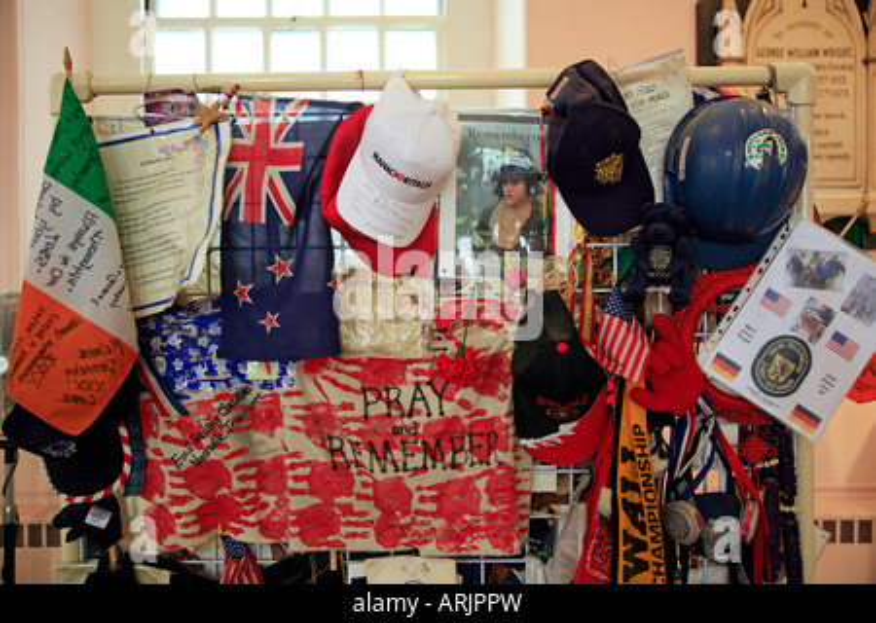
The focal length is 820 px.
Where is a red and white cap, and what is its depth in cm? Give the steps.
Location: (400, 166)
Edge pixels: (374, 238), (421, 98)
Size in the image = √((421 - 374)² + (238 - 98)²) = 148 px
Physical size ≈ 23.2 cm
Distance = focal length · physical size / size in the image = 820 · 23.2 / 148 = 128.5 cm
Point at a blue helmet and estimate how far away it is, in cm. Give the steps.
Location: (734, 178)
Edge pixels: (723, 269), (744, 98)
Size in the image = √((744 - 723)² + (269 - 98)²) = 172 px
Physical size ≈ 27.3 cm
Distance = focal length · physical size / size in the image = 820 · 27.3 / 172 = 130.2 cm
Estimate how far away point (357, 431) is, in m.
1.396
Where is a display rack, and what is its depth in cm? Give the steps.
Location: (440, 80)
Edge pixels: (55, 74), (808, 215)
Size in the image = √((808 - 55)² + (215 - 74)²) = 766 px
Physical size ≈ 128.0 cm
Distance = focal length · physical size / size in the image = 820 · 128.0 / 766 = 137.0 cm
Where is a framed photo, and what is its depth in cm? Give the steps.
Location: (497, 197)
Edge pixels: (485, 275), (511, 111)
Size in the image = √((511 - 485)² + (275 - 111)²) = 166 px
Physical size ≈ 28.4 cm
Distance = focal length · physical size / size in the image = 820 · 28.4 / 166 = 140.3 cm
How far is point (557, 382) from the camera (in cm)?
133.9
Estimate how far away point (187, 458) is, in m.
1.406
